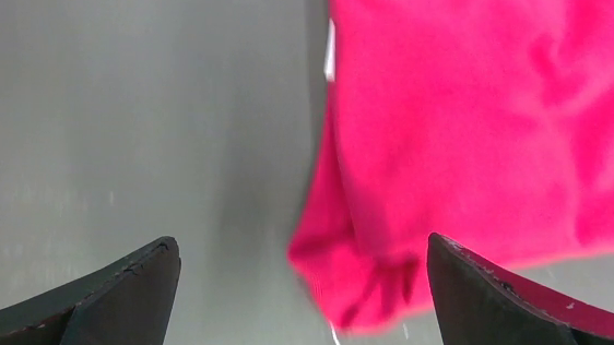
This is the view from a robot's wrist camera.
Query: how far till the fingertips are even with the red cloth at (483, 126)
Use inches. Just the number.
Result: 2.3
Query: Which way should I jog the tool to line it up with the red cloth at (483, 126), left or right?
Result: right
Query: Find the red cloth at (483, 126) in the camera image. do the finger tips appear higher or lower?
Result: lower
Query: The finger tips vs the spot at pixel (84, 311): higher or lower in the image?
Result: higher
